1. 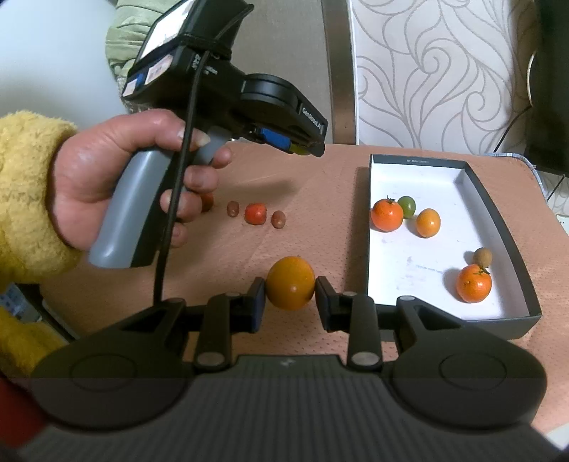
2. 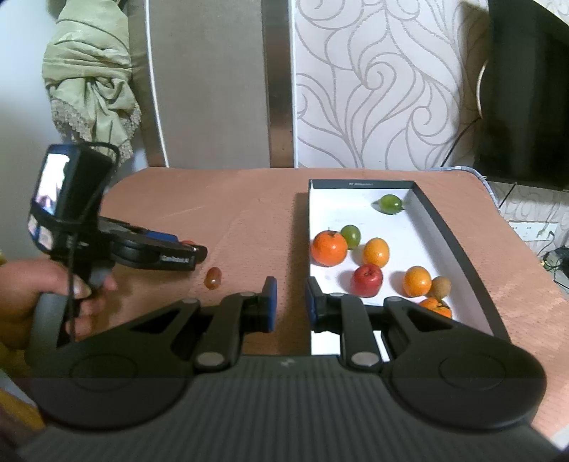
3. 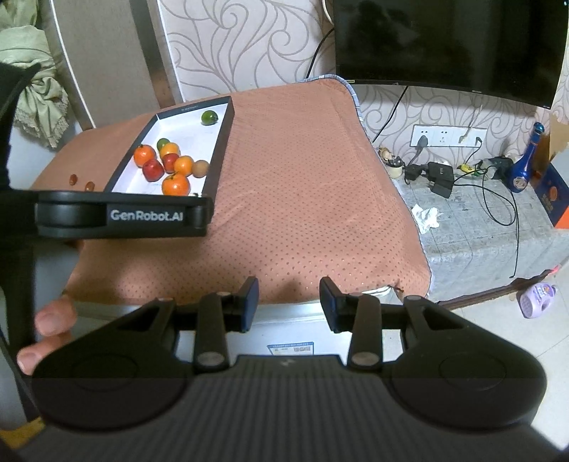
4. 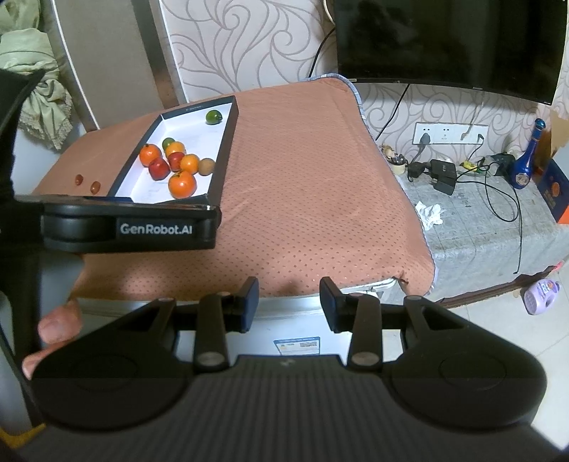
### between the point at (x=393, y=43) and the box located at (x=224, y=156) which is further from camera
point at (x=393, y=43)

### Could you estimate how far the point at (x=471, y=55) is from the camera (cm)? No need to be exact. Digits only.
52

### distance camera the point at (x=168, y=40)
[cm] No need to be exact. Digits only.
56

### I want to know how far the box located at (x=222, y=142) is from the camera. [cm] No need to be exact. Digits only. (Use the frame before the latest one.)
38

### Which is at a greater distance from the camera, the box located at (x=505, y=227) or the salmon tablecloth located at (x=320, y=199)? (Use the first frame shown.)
salmon tablecloth

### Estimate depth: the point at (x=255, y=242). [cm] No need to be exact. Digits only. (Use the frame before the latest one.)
27

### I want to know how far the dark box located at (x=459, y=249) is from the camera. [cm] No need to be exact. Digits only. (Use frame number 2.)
25

